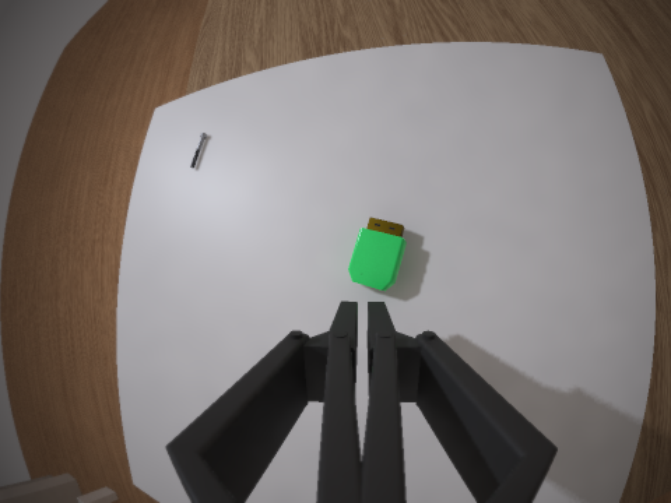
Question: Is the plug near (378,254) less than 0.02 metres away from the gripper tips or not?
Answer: no

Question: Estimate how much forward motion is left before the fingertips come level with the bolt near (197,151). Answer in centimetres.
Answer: around 10.1 centimetres

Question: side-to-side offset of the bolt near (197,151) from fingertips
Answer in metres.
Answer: 0.142 metres to the left

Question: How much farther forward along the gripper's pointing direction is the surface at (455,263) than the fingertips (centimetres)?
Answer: around 2.8 centimetres

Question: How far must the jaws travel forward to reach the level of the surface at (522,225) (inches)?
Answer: around 1.0 inches

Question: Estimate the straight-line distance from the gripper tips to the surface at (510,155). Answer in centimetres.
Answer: around 13.5 centimetres

